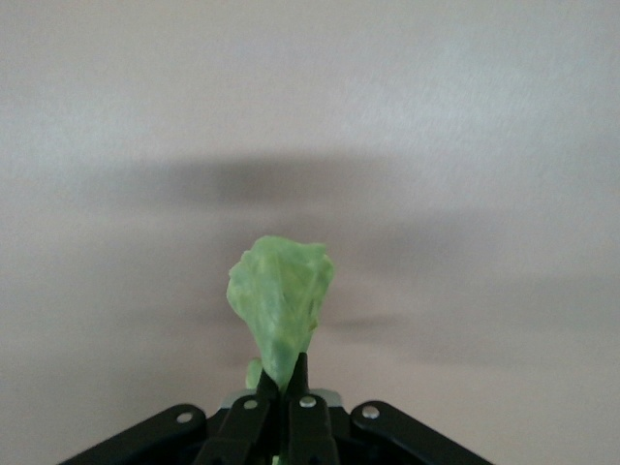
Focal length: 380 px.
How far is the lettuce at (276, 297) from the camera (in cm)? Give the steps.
Real size ≈ 5.2 cm
Endpoints: (264, 371), (287, 238)
Size in pixels = √((287 − 264)² + (371 − 238)²) = 135 px
Distance = focal length × real size / size in pixels = 380 × 5.2 / 135 = 14.6 cm
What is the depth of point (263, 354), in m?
0.143
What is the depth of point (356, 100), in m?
0.225
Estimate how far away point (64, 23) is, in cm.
23.5
